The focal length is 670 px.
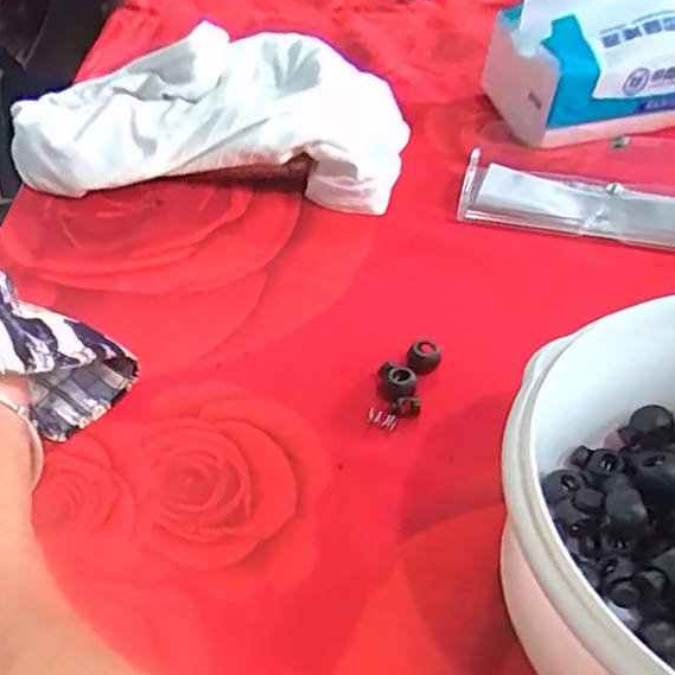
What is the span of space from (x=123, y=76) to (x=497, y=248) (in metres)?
0.254

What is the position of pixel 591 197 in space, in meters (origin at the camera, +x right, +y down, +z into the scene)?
(0.135, -0.072, 0.399)

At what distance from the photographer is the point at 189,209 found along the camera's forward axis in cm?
41.8

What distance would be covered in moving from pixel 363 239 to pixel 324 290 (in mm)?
51

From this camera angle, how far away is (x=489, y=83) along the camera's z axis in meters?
0.499

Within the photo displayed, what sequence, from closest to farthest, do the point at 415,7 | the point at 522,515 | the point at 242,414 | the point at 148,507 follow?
the point at 522,515 → the point at 148,507 → the point at 242,414 → the point at 415,7

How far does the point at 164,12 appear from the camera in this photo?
623mm

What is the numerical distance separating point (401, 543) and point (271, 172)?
9.61 inches

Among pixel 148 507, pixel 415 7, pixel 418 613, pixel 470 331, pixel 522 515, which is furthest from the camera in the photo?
pixel 415 7

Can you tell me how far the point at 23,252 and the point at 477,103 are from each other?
1.018 ft

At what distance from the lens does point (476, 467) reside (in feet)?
0.930

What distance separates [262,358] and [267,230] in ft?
0.337

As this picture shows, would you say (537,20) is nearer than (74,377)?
No

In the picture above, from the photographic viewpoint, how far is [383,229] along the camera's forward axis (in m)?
0.406

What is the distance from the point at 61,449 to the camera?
28.3 centimetres

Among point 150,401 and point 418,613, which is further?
point 150,401

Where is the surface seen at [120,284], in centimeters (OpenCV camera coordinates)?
(-11.8, -2.8, 36.3)

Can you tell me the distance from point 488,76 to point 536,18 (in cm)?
6.6

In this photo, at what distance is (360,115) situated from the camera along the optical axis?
0.415 m

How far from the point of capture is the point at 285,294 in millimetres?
365

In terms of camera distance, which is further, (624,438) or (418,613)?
(624,438)

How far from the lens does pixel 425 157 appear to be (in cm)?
44.8

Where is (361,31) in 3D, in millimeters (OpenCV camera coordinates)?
(15, -232, 577)
